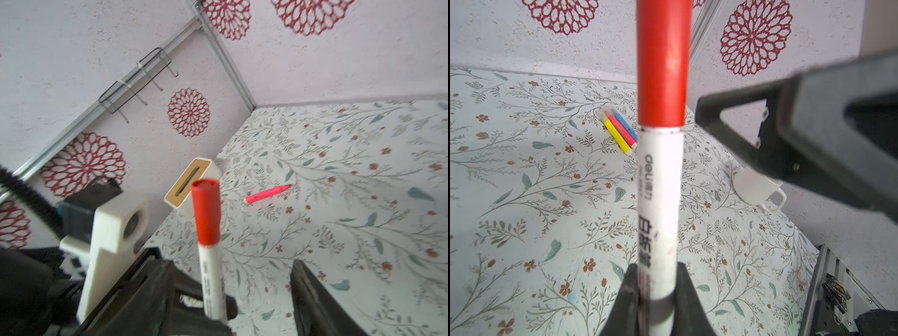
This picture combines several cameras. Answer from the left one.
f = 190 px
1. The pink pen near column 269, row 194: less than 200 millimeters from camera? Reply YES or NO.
NO
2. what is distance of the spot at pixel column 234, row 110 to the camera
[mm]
The depth is 825 millimeters.
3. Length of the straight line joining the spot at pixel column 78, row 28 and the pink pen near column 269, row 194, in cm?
approx 65.1 centimeters
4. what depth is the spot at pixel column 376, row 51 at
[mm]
Maybe 400 millimeters.
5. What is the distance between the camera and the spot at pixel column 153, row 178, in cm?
Maybe 70.5 centimeters.
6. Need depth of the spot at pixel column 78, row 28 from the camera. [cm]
Roughly 51.6 centimeters.
